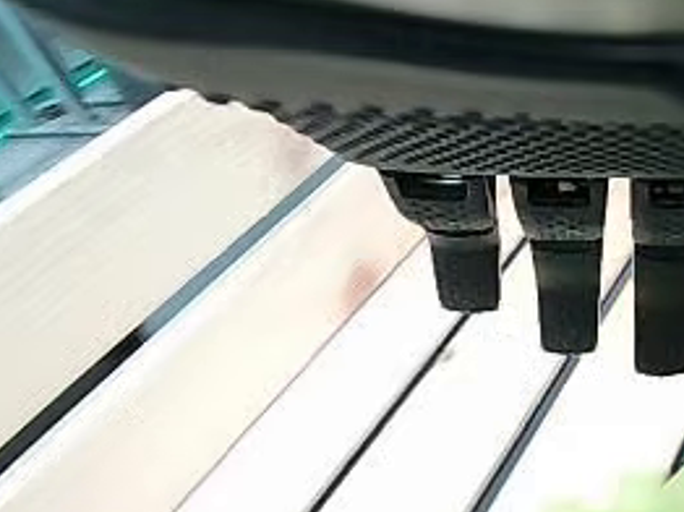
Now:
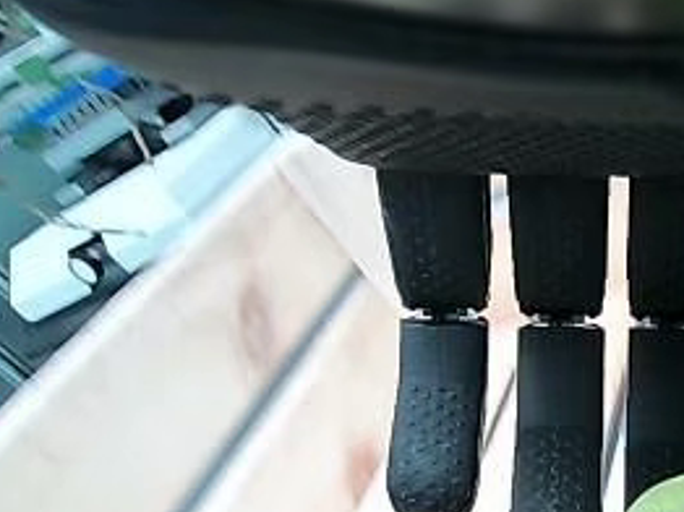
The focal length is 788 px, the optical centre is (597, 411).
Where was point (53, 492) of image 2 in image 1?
[88, 240]
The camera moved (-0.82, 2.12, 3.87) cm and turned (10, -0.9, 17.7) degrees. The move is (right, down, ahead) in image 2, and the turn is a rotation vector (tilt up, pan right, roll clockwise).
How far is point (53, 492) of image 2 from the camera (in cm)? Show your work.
In image 1: (88, 240)
Lens distortion: small
Corrected for the turn = (88, 240) rotated by (-10, 0.9, -17.7) degrees = (101, 536)
Shift in x = 101 − 53 = 48 px
Pixels from centre = 101 − 597 = -496 px
Depth = (focal length × move right − pixels from centre × move ahead) / shift = (788 × (-0.82) − (-496) × 3.87) / 48 = (-646.16 − (-1919.52)) / 48 = 1273.36 / 48 = 26.5 cm
